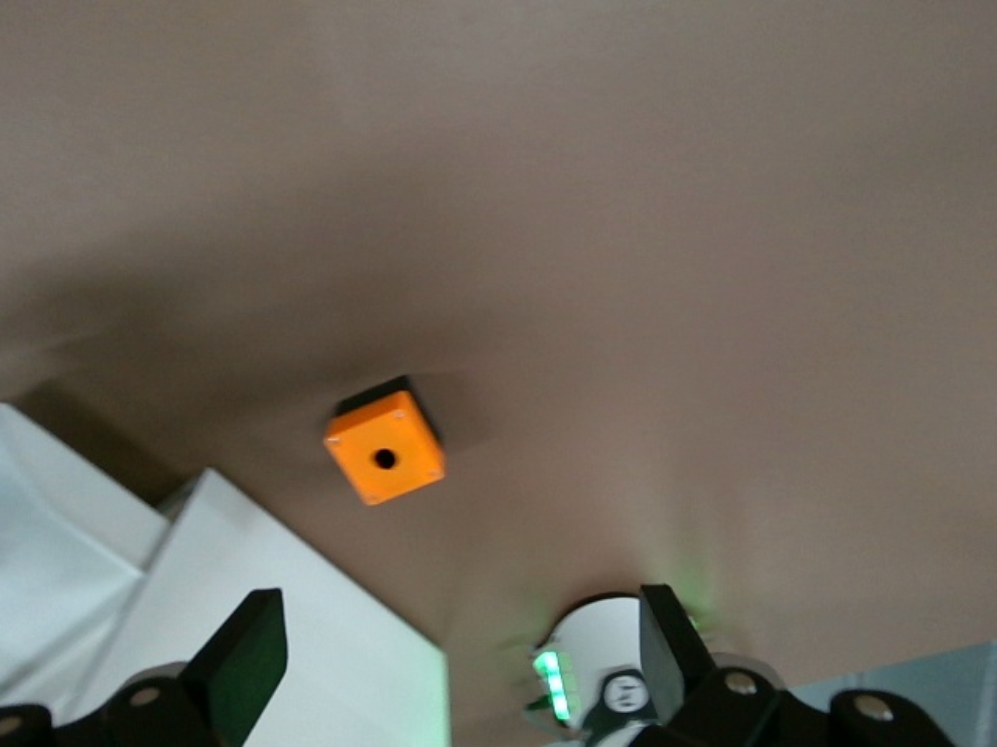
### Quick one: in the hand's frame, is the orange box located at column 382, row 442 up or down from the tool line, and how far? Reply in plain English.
Shift 3.5 cm down.

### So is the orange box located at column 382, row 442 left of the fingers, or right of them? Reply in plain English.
The orange box? left.

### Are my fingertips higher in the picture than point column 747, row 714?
Yes.

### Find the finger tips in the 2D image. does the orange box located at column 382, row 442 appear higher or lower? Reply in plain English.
The orange box located at column 382, row 442 is higher in the 2D image.

